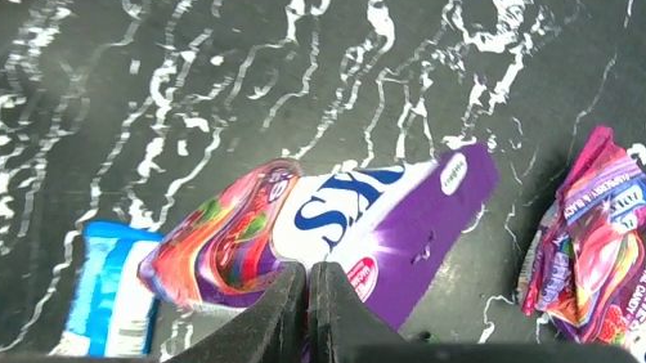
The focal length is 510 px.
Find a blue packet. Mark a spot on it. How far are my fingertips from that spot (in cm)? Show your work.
Where the fingertips would meet: pixel (310, 271), depth ≈ 14.9 cm
Blue packet: pixel (110, 322), depth ≈ 32.8 cm
Forward = object depth − fingertip depth = 32.8 − 14.9 = 17.9 cm
Right of the fingertips ≈ -14.0 cm
Down from the fingertips ≈ 5.3 cm
Total distance = √(forward² + right² + down²) = √(17.9² + (-14.0)² + 5.3²) = 23.3 cm
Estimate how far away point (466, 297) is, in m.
0.354
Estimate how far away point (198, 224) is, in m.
0.219
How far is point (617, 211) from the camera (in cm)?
32.1
